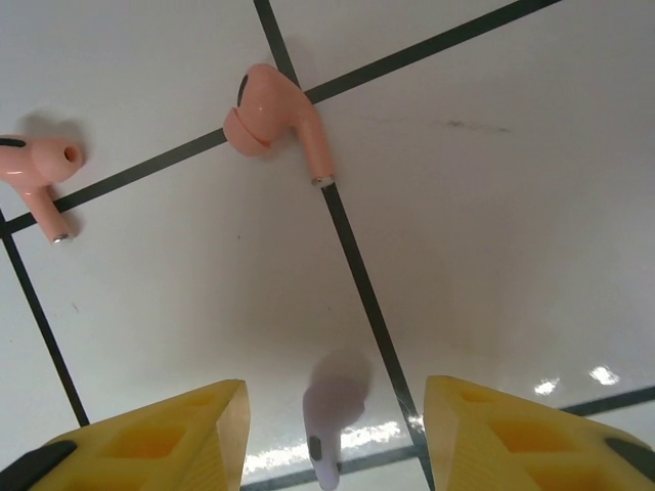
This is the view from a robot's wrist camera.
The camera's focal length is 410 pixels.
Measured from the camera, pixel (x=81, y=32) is 11.2 cm away.
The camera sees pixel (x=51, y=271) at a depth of 12.3 cm.
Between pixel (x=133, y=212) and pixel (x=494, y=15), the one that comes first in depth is pixel (x=494, y=15).
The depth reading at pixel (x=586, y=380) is 10.3 cm.
